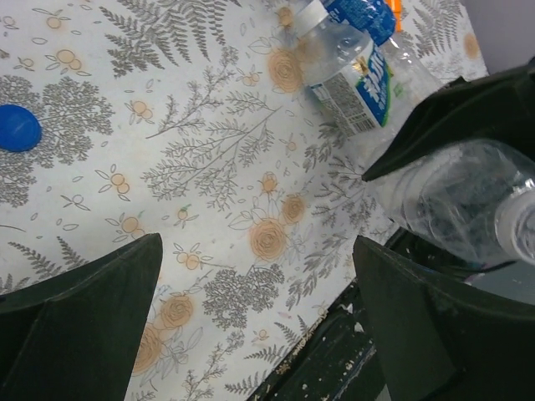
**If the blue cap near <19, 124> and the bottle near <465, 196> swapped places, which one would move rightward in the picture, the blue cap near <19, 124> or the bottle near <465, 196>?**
The blue cap

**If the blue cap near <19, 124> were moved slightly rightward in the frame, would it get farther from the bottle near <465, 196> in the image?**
No

